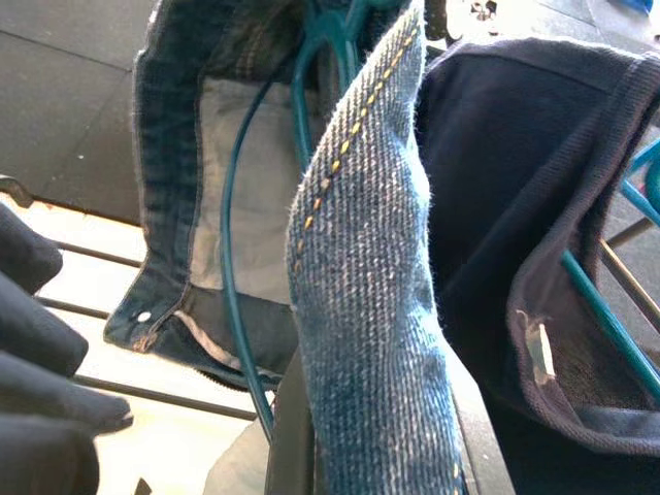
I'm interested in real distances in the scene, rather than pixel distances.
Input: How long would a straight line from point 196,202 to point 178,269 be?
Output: 3.4 centimetres
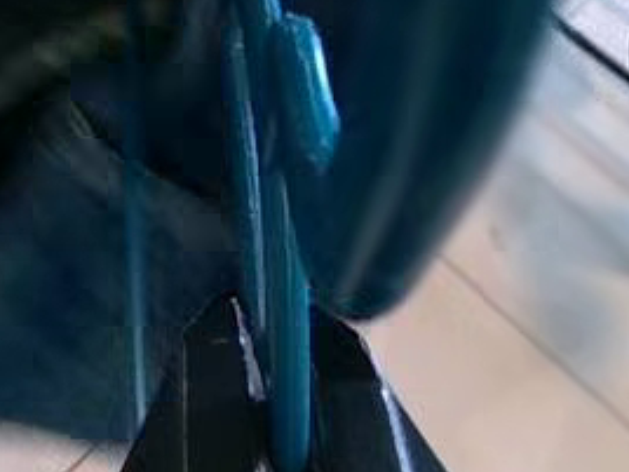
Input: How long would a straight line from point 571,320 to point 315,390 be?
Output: 102.0 centimetres
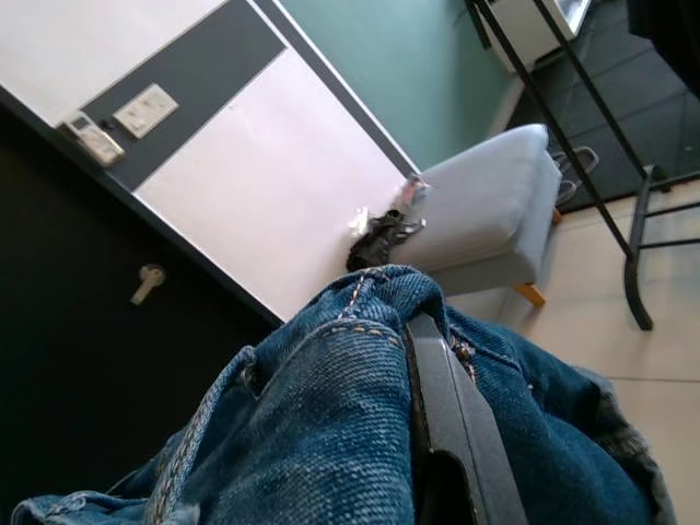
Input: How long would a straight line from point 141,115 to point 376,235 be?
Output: 70.6 centimetres
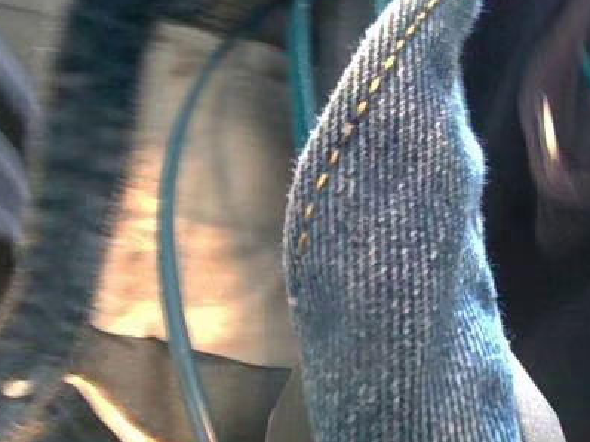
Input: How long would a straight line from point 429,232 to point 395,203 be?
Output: 0.4 centimetres
